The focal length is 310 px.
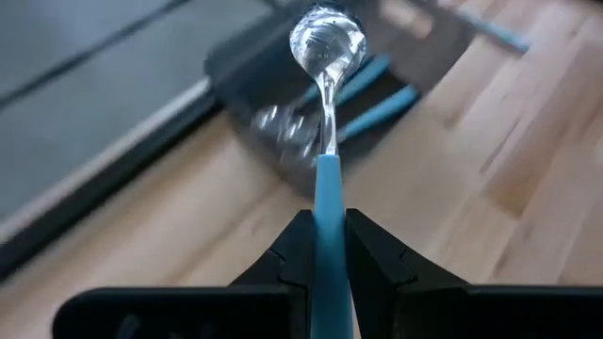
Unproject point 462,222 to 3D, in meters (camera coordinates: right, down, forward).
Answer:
(0.131, 0.042, 0.251)

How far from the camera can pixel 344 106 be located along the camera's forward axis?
0.940 feet

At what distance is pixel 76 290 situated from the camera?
21.2cm

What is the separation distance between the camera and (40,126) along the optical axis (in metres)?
1.179

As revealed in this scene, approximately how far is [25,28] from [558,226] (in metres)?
2.083

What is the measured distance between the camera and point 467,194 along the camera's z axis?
0.263m

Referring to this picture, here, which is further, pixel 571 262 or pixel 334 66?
pixel 571 262

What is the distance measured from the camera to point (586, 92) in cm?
32.3

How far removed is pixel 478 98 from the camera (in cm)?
31.2

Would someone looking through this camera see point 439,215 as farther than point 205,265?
Yes

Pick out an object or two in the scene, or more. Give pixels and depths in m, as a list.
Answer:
- blue-handled spoon [326, 85]: 0.109 m

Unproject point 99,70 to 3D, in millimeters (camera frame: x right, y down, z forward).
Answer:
(-887, -443, 1312)

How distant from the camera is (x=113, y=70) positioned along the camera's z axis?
1.311 m

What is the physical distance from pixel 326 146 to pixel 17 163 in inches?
56.31

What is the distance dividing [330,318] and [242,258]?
156 millimetres

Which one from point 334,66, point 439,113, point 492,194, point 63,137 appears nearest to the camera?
point 334,66

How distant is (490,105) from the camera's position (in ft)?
1.012

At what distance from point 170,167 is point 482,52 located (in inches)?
13.90
